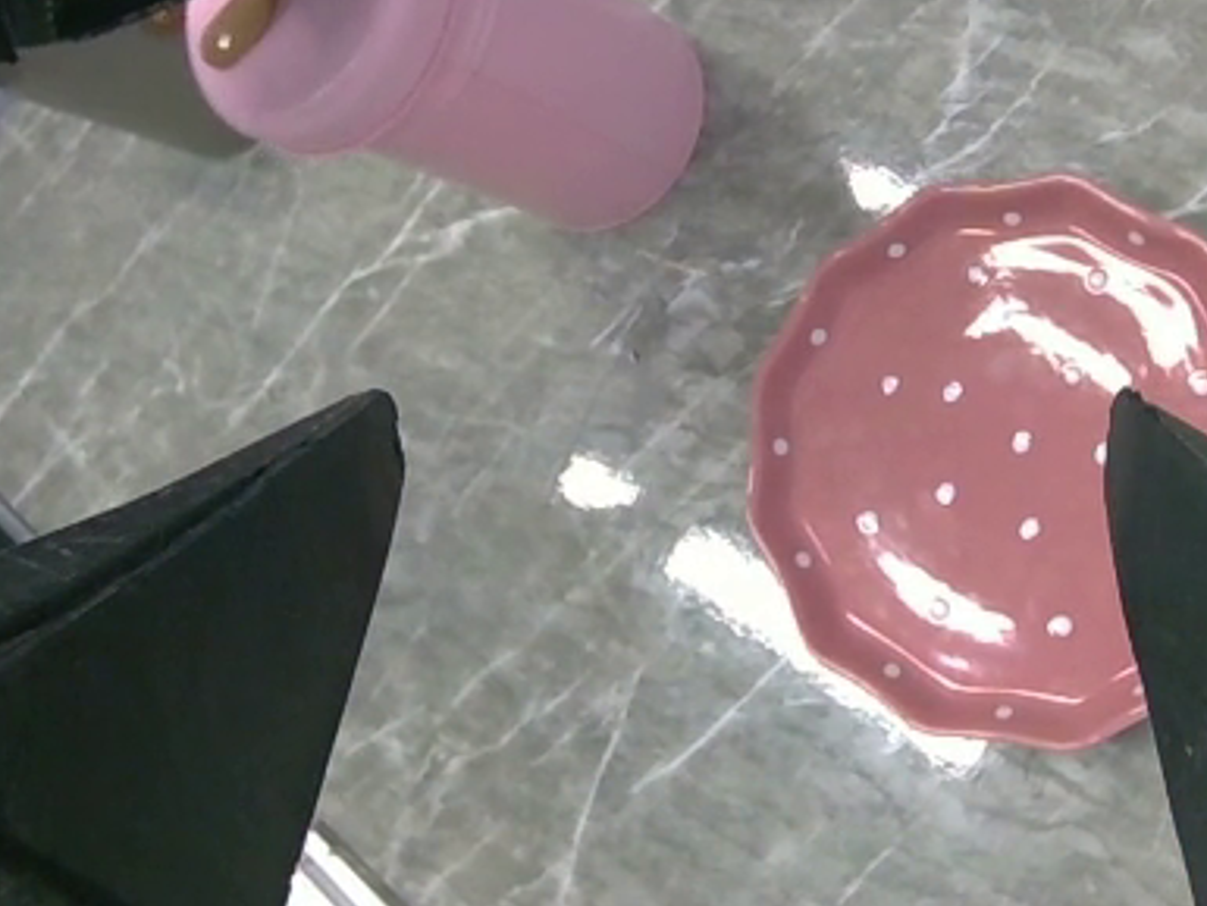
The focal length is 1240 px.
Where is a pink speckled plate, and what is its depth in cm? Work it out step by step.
Pixel: (948, 365)
Edge pixels: (862, 684), (1152, 218)
Size in pixels = sqrt((1152 - 862)^2 + (684 - 218)^2) = 549 px
Real size: about 19.1 cm
Distance = focal length * real size / size in pixels = 1240 * 19.1 / 549 = 43.1 cm
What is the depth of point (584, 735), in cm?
50.2
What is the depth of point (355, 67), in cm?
38.7
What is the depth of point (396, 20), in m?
0.386
